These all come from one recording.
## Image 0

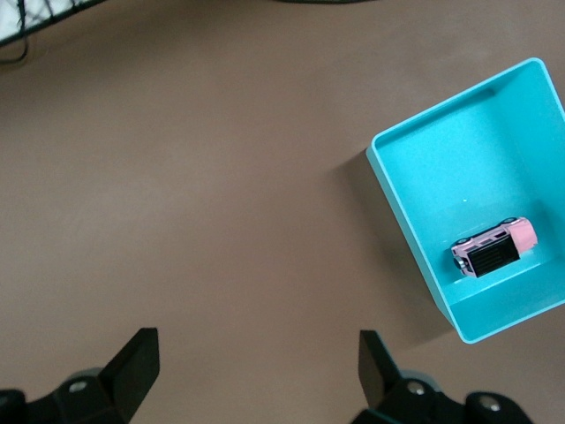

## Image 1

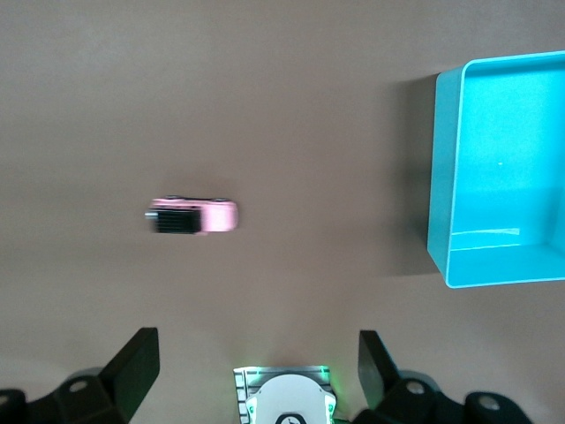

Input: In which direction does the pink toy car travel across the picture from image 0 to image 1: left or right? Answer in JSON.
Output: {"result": "left"}
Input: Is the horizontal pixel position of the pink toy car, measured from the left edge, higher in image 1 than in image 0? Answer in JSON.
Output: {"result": "no"}
